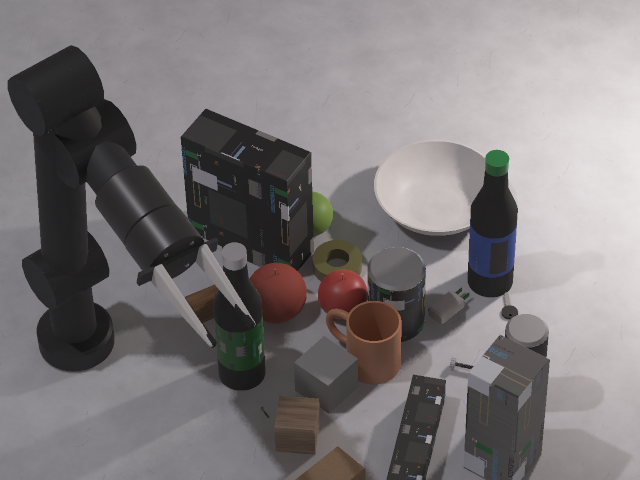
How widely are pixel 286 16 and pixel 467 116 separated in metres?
0.333

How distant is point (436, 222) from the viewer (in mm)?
3115

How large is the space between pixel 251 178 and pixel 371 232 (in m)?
0.235

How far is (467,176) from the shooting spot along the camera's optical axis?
3.154m

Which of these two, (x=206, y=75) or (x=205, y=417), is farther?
(x=206, y=75)

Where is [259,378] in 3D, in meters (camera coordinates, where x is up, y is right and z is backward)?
(-0.175, -0.077, -2.932)

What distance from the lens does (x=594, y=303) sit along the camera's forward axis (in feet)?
9.909

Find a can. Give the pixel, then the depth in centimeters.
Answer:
(399, 286), 290.0 centimeters

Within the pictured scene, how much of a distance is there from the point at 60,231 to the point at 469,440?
1.815 feet

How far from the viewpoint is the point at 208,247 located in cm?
259.1

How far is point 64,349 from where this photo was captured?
293.8 cm

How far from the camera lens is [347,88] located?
10.815 ft

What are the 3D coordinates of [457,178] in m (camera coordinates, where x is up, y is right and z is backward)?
(0.084, 0.188, -3.160)

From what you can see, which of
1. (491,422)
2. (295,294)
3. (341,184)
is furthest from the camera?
(341,184)

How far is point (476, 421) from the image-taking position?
9.064ft

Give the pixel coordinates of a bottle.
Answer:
(493, 231)

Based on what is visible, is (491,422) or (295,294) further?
(295,294)

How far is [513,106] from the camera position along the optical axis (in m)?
3.266

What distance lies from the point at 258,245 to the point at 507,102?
0.463 meters
